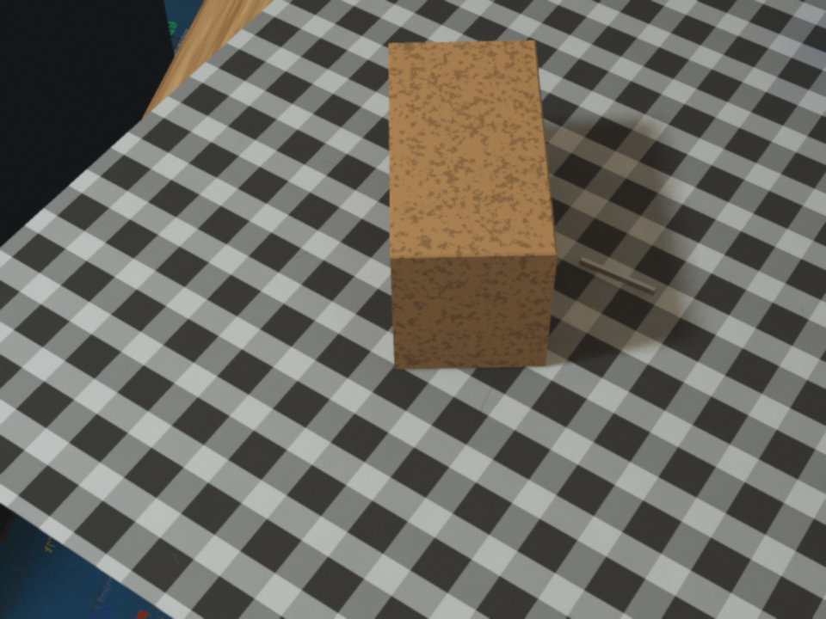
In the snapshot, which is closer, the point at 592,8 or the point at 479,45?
the point at 479,45

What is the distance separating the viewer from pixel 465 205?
0.547 meters

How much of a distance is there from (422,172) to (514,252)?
0.178 feet

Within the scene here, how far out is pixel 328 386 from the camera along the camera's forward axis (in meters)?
0.586

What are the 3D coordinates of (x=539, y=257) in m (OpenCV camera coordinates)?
(0.048, -0.020, 0.533)

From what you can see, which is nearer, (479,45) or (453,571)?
(453,571)

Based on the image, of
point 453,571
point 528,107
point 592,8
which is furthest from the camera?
point 592,8

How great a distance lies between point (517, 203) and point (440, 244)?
37mm

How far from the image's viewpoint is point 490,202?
54.8cm

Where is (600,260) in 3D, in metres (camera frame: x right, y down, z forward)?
(0.084, -0.022, 0.626)

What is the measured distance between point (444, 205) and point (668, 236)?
0.444 ft

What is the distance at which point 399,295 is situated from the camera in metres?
0.550

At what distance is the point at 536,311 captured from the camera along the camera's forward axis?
56.0 cm

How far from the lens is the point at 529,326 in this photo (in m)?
0.568

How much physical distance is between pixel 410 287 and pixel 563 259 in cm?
10.6

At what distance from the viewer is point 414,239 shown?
1.761 feet

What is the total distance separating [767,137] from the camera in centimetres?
67.2

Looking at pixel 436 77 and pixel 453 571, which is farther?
pixel 436 77

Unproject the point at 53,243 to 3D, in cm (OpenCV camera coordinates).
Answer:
(-16.3, -3.0, 63.6)

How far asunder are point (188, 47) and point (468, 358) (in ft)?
0.803

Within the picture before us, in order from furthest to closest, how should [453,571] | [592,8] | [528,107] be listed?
[592,8]
[528,107]
[453,571]

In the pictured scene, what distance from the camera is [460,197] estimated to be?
1.803 ft

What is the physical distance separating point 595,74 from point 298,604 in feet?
1.037
